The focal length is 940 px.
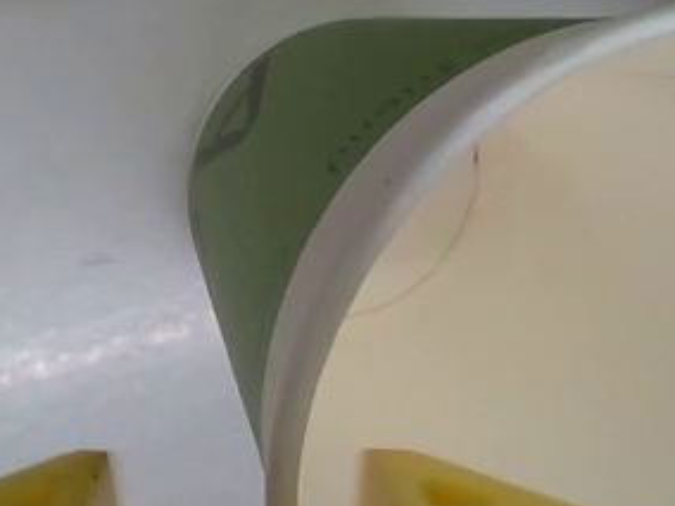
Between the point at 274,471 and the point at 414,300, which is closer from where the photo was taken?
the point at 274,471

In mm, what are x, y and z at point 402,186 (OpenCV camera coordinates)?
(5, -6, 81)

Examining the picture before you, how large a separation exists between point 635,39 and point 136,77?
115 mm

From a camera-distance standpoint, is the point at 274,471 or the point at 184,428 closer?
the point at 274,471

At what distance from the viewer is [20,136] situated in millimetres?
171

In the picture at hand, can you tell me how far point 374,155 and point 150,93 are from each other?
0.10m

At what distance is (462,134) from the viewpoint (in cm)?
8.0

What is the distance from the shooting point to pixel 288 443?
0.275ft

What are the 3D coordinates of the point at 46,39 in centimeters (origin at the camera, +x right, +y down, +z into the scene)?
(-5.4, -4.0, 16.7)

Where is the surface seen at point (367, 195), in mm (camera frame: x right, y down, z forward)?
(3, -5, 85)

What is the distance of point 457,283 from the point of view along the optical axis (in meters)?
0.20

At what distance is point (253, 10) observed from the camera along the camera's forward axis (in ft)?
0.59

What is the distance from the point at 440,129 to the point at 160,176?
111 mm

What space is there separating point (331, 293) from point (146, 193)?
110 millimetres

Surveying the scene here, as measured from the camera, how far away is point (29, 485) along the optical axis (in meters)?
0.08

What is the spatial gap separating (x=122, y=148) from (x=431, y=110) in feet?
0.34

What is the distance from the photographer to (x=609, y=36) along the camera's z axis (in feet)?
0.27

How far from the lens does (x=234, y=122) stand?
0.16 meters

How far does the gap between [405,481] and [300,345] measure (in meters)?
0.01

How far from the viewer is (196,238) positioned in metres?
0.18
